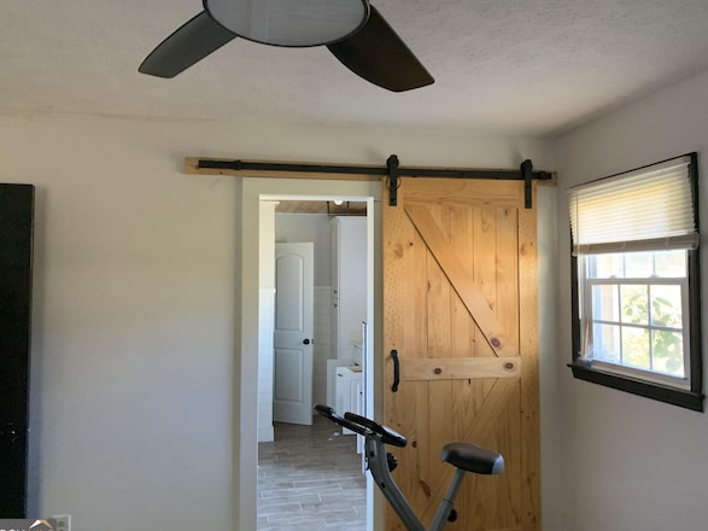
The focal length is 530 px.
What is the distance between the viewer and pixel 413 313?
117 inches

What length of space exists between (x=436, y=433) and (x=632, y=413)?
3.31 ft

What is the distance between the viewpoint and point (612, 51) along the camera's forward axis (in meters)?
1.97

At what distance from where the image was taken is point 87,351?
2718 millimetres

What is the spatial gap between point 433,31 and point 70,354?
2.31 m

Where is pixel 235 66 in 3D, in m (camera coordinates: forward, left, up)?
(2.12, 0.48, 0.80)

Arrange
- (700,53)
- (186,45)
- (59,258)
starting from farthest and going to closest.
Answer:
(59,258) > (700,53) > (186,45)

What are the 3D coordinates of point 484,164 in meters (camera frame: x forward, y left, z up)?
(3.12, -0.77, 0.60)

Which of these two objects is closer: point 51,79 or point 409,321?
point 51,79

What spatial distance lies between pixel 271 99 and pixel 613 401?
2.29 m

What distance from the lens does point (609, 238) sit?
8.84 feet

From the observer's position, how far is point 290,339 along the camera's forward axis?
5.87 metres

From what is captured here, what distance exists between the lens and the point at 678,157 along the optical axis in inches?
90.0

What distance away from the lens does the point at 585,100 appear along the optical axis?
2.53 meters

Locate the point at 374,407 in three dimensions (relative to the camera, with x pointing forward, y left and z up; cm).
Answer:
(295, -11, -79)

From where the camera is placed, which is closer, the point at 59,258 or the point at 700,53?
the point at 700,53

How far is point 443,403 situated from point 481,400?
0.76ft

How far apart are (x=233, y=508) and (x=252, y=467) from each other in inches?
9.2

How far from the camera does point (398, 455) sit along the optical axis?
293cm

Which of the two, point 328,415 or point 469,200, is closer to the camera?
point 328,415

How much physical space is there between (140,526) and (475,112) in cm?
275

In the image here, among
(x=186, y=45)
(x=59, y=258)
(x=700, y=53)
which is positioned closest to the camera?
(x=186, y=45)

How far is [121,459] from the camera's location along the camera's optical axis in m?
2.73
